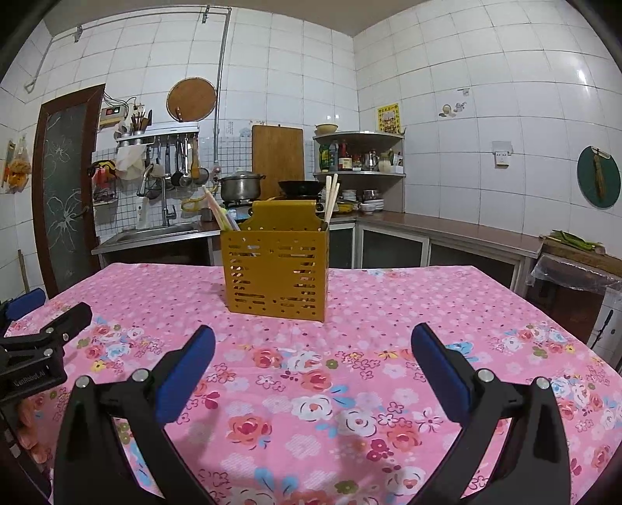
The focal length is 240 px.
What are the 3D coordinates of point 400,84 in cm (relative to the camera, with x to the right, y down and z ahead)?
(74.9, -143.8, 154.1)

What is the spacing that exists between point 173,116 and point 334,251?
145.6cm

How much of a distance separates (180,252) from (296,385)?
1.104 meters

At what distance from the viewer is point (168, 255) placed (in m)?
1.054

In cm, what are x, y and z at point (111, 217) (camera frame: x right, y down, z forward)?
(-136.5, -25.6, 119.5)

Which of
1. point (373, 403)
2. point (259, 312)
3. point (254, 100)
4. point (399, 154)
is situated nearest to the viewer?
point (373, 403)

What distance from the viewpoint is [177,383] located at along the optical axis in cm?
6.7

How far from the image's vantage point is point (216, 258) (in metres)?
1.137

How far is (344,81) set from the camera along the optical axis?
1.873 metres

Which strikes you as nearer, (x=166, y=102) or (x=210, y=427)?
(x=210, y=427)

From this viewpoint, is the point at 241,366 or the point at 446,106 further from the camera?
the point at 446,106

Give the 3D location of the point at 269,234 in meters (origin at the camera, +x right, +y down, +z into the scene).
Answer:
(-0.057, -0.027, 0.316)

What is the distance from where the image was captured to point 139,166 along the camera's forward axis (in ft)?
3.707

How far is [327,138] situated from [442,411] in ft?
6.438

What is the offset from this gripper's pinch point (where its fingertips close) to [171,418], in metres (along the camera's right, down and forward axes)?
(-0.049, 0.020, -0.072)

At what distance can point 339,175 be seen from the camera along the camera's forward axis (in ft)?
6.365

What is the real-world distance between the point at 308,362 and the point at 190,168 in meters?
1.542

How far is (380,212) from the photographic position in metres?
1.819

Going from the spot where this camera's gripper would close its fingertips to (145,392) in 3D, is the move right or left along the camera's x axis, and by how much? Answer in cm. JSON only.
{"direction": "left", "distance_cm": 5.4}

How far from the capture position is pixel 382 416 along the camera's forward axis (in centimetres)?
17.0

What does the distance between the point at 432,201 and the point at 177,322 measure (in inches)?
69.35

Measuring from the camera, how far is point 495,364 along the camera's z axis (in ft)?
0.665

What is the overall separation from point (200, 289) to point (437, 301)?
0.442 metres

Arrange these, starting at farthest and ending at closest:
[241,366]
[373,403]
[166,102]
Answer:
[166,102] → [241,366] → [373,403]

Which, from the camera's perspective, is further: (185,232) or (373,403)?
(185,232)

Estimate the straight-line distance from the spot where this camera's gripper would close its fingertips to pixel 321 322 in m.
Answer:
0.217

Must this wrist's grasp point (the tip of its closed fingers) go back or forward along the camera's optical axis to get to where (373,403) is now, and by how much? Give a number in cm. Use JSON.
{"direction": "forward", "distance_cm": 5.7}
